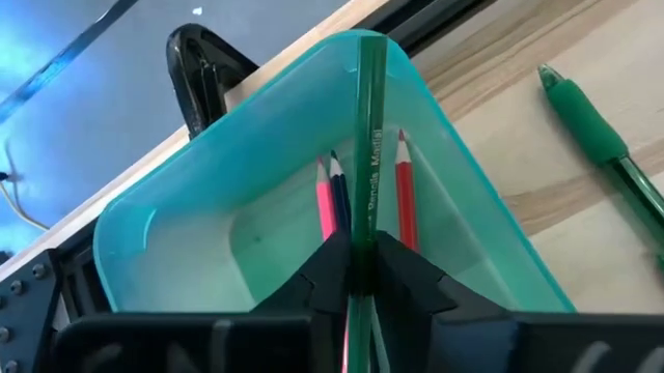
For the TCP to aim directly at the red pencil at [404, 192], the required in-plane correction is 0.02 metres right and 0.00 metres up.
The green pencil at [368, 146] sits 0.04 metres from the gripper's fingertips.
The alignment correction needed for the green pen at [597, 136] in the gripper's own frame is 0.09 metres right and 0.03 metres up.
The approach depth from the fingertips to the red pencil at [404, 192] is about 0.05 metres.
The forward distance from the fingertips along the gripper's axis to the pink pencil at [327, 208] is 0.05 metres.
